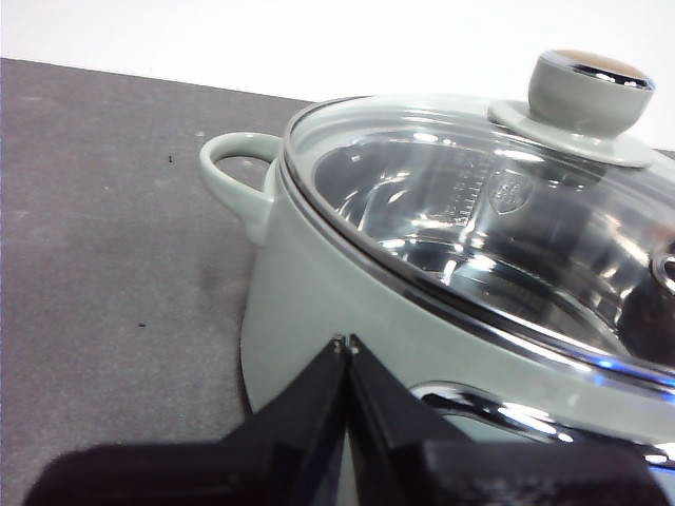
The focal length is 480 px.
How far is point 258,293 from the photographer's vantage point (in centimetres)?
21.9

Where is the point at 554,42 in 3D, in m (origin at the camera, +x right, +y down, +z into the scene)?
(0.349, -0.353, 0.804)

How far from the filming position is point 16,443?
0.21 m

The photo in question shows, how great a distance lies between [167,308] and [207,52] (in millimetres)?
513

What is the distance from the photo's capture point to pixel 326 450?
9.6 centimetres

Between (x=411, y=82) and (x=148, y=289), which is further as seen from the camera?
(x=411, y=82)

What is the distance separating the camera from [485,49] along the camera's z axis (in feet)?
2.57

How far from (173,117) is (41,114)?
134mm

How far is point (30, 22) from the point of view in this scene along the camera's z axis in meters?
0.62

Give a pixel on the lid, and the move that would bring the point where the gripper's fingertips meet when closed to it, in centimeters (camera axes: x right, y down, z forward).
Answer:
(475,221), offset (8.6, -4.8, 18.5)

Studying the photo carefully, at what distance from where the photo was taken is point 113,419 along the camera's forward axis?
23.4 centimetres

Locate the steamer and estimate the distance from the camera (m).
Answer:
[317,286], 0.174 m

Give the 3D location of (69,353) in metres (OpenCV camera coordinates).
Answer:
(-0.149, 0.054, 0.260)

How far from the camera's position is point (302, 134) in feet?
0.77

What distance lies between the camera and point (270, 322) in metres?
0.20

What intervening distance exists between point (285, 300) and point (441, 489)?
14.4 centimetres

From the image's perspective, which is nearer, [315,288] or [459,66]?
[315,288]

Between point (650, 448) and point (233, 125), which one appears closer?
point (650, 448)

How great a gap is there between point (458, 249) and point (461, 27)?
56.6 centimetres
